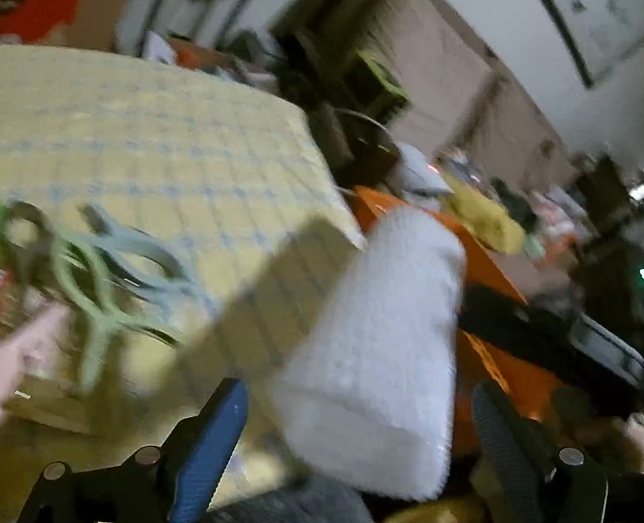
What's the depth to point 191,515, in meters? 0.062 meters
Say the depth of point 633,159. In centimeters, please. 254.3 centimeters
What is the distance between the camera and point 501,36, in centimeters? 117.5 centimeters
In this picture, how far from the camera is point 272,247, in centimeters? 26.5 centimeters
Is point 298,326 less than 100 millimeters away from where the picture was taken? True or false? false
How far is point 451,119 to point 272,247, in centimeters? 107.6 centimeters
